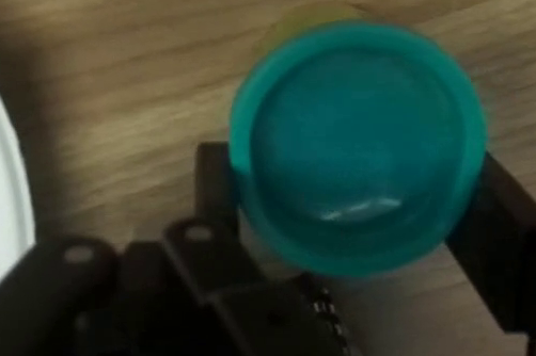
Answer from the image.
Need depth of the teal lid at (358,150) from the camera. 0.163 m.
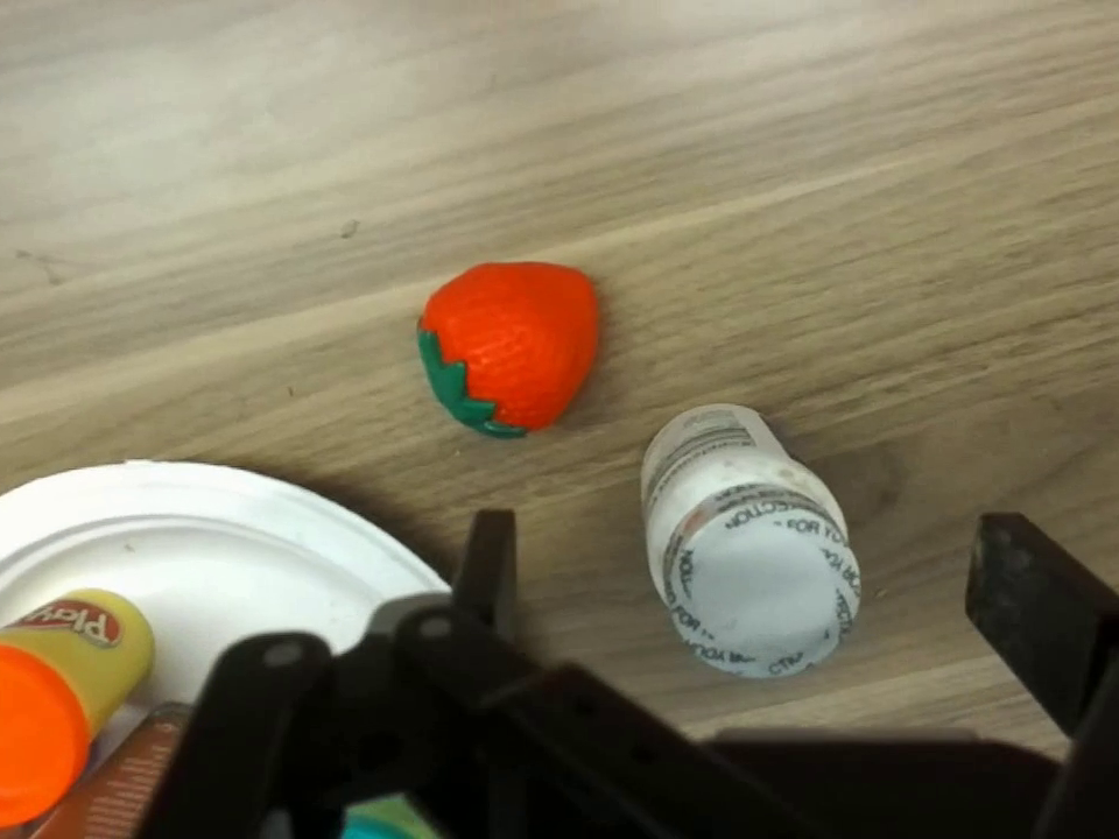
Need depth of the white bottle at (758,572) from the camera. 0.174 m.
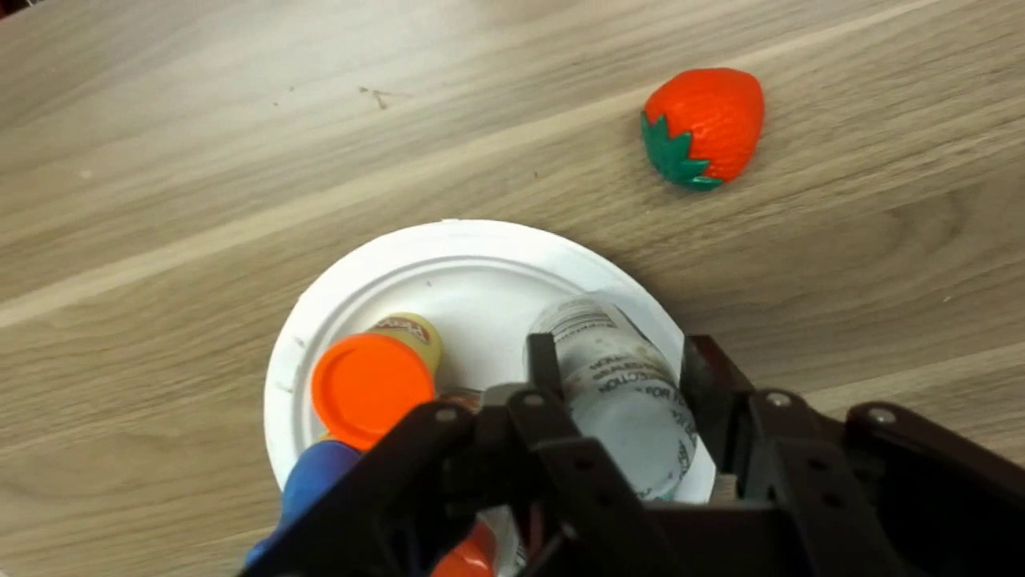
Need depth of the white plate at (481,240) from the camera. 0.254 m.
